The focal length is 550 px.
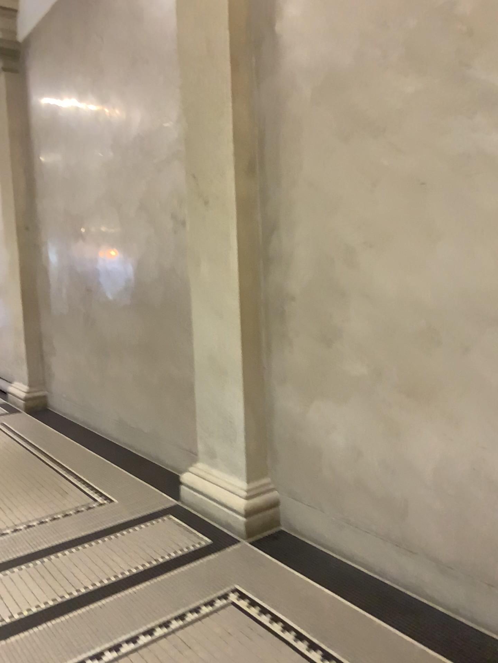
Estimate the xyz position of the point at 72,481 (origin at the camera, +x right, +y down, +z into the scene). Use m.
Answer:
(-1.36, 1.17, 4.23)

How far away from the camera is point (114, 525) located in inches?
137

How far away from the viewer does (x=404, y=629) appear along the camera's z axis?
2.37m

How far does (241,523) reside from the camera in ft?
10.7

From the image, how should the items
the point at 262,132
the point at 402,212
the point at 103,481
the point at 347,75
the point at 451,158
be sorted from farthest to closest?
the point at 103,481 > the point at 262,132 > the point at 347,75 > the point at 402,212 > the point at 451,158

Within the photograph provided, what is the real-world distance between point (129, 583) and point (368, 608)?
3.90 feet

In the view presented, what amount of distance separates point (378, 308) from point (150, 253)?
7.43 ft

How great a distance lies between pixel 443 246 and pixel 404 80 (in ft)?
2.45

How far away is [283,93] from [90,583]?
2773 mm

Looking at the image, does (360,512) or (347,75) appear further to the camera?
(360,512)

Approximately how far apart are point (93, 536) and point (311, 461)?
1414 millimetres

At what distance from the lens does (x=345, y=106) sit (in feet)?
8.76

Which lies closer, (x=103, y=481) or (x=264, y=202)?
(x=264, y=202)

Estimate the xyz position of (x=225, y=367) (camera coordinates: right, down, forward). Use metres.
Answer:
(-0.15, 0.23, 3.36)

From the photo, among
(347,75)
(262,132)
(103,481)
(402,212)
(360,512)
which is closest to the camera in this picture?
(402,212)

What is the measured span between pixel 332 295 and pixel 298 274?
0.27 metres

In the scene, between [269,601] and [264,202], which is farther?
[264,202]

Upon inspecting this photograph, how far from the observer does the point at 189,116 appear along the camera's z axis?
3.43 metres

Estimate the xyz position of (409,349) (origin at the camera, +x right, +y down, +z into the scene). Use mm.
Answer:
(725, 91, 2512)

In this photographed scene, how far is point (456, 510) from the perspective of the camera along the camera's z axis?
239 centimetres

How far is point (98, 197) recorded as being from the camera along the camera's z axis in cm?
499

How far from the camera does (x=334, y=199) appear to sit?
2779 millimetres

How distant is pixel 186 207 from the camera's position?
355 centimetres
